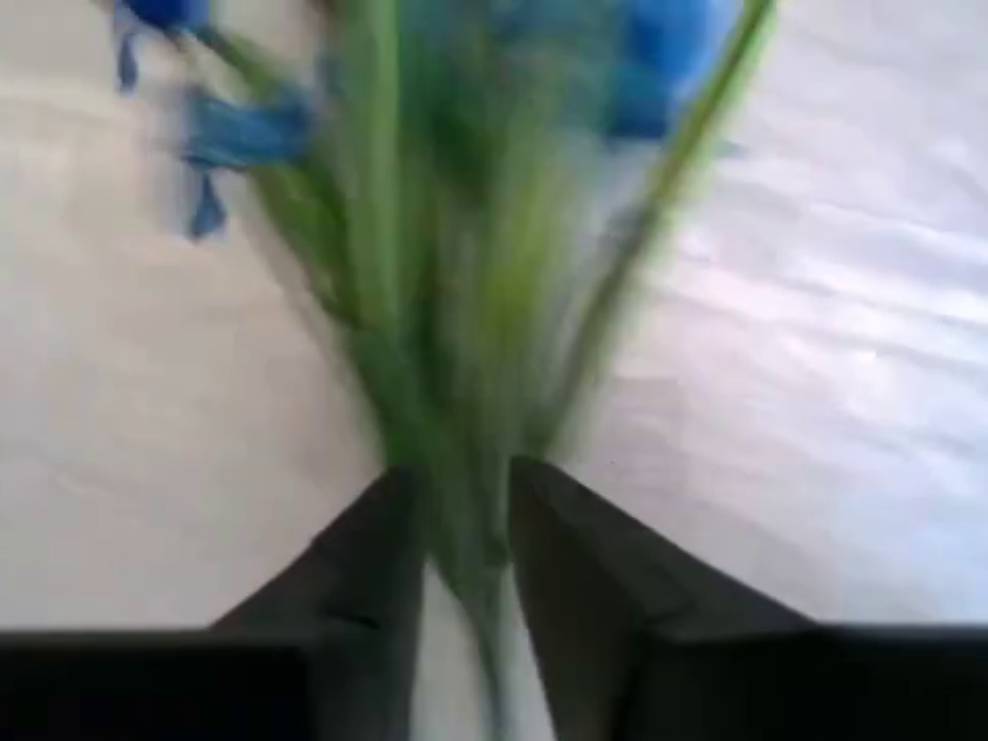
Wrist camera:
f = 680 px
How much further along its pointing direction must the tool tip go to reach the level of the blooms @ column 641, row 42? around 3.5 in
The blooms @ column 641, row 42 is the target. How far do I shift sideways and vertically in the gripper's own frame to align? 1.9 in right, 2.9 in up
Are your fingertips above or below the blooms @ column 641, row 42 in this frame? below
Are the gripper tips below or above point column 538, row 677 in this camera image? above
